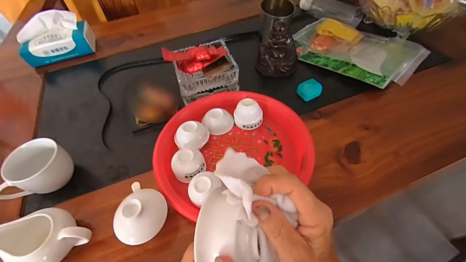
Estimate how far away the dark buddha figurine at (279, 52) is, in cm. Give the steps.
Edge pixels: (276, 21), (276, 77)
Physical size ≈ 12.6 cm
Apparent size = 77 − 21 = 56 px
Focal length ≈ 230 px
Depth = focal length × physical size ÷ apparent size = 230 × 12.6 ÷ 56 = 51.8 cm
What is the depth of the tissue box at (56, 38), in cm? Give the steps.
Edge pixels: (16, 38), (95, 38)
Physical size ≈ 20.3 cm
Apparent size = 95 − 16 = 79 px
Depth = focal length × physical size ÷ apparent size = 230 × 20.3 ÷ 79 = 59.1 cm
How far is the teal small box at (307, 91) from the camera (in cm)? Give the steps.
Edge pixels: (298, 95), (321, 84)
Physical size ≈ 5.3 cm
Apparent size = √((321 − 298)² + (95 − 84)²) = 25 px
Depth = focal length × physical size ÷ apparent size = 230 × 5.3 ÷ 25 = 48.8 cm
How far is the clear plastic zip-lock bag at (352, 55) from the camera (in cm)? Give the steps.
Edge pixels: (293, 34), (415, 70)
Physical size ≈ 29.8 cm
Apparent size = √((415 − 293)² + (70 − 34)²) = 127 px
Depth = focal length × physical size ÷ apparent size = 230 × 29.8 ÷ 127 = 54.0 cm
